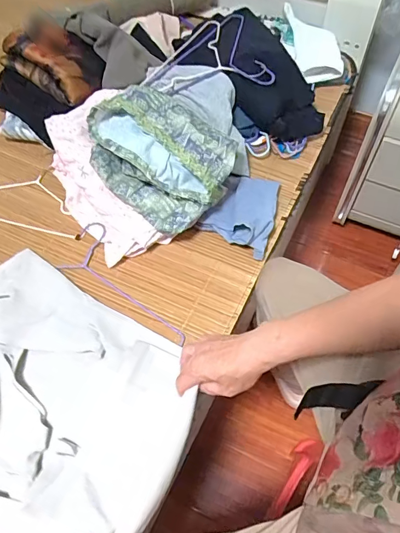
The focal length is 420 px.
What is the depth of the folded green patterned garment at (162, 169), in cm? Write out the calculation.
Edge pixels: (96, 104), (215, 204)
True size: about 26.0 cm
Apparent size = sqrt((215 - 96)^2 + (204 - 104)^2) = 155 px
Depth = focal length * true size / apparent size = 420 * 26.0 / 155 = 70.5 cm
